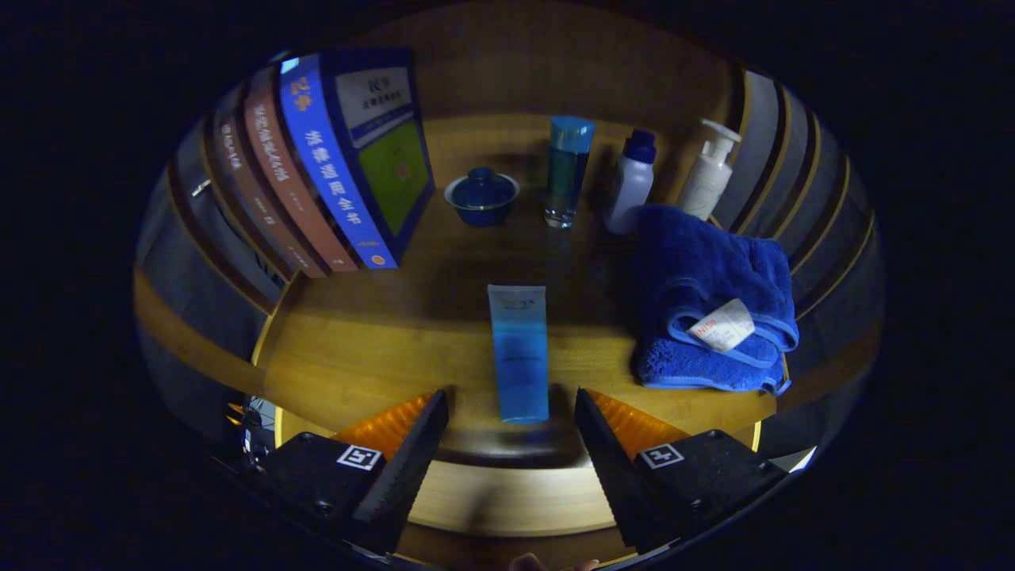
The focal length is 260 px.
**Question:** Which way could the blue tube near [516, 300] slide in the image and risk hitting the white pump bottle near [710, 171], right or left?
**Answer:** Right

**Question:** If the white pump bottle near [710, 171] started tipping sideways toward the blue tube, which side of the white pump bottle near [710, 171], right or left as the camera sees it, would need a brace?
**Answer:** Left

